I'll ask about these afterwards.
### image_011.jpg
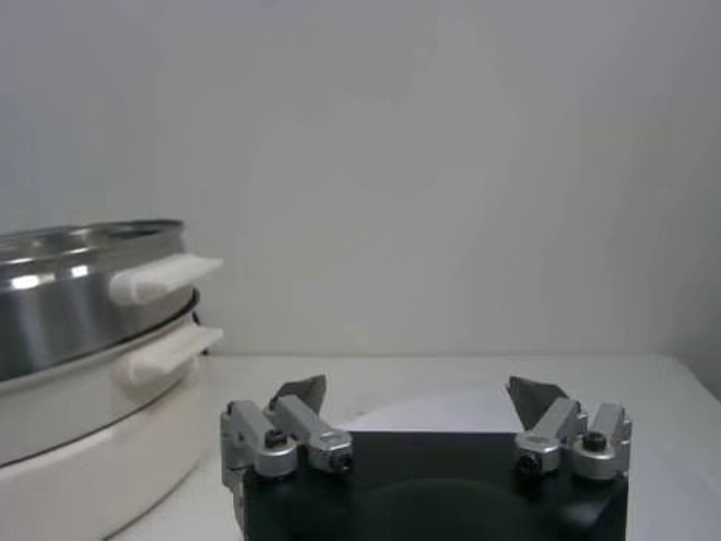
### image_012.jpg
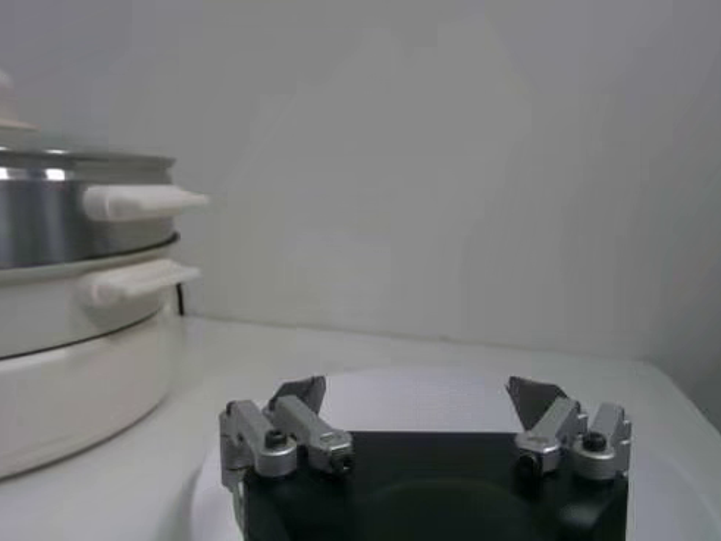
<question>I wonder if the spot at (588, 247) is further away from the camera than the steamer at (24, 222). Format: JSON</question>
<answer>{"result": true}</answer>
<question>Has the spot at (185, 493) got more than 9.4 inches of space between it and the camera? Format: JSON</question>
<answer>{"result": true}</answer>
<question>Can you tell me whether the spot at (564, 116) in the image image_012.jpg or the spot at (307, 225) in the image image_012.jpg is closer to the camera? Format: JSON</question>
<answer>{"result": "spot at (564, 116) in the image image_012.jpg"}</answer>
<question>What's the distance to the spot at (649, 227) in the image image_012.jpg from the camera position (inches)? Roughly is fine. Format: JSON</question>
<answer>{"result_in": 21}</answer>
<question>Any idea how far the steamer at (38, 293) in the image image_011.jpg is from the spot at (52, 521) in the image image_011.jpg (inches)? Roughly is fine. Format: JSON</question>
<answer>{"result_in": 6}</answer>
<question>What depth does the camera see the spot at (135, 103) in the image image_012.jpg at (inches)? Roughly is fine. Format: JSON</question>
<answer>{"result_in": 27}</answer>
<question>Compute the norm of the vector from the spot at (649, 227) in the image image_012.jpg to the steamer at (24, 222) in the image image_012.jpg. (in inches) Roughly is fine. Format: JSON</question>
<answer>{"result_in": 23}</answer>
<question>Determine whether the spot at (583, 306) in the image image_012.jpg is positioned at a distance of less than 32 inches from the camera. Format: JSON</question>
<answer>{"result": true}</answer>
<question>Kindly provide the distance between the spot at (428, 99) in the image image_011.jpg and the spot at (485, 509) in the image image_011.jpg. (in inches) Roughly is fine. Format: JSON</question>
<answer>{"result_in": 20}</answer>
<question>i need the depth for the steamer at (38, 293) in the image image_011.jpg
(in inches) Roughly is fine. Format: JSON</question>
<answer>{"result_in": 12}</answer>
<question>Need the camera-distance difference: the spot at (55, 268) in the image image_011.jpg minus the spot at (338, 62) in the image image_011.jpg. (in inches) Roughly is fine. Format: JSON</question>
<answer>{"result_in": -11}</answer>
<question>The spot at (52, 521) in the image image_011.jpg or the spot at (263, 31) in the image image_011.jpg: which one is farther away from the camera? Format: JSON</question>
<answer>{"result": "spot at (263, 31) in the image image_011.jpg"}</answer>
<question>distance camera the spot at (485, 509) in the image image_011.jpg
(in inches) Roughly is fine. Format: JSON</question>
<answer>{"result_in": 5}</answer>
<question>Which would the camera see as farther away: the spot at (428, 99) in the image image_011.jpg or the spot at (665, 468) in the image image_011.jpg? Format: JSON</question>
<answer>{"result": "spot at (428, 99) in the image image_011.jpg"}</answer>
